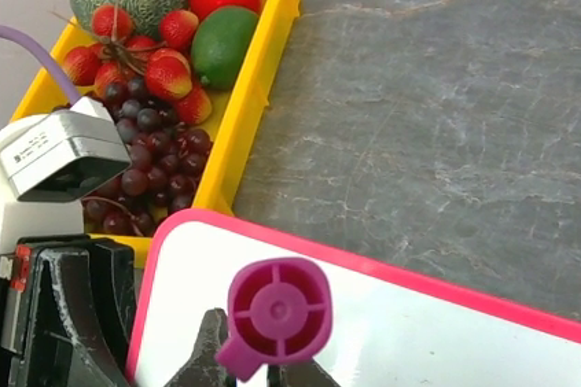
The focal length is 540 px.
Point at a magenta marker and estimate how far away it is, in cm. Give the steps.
Location: (279, 295)
Endpoints: (274, 260), (274, 364)
Apparent size = 364 - 260 = 104 px
True size ≈ 1.8 cm
Distance = focal length · true size / apparent size = 540 · 1.8 / 104 = 9.3 cm
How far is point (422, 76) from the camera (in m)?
0.467
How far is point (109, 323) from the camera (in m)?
0.260
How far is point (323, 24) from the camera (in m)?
0.543
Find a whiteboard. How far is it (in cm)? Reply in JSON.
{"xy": [427, 350], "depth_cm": 18.5}
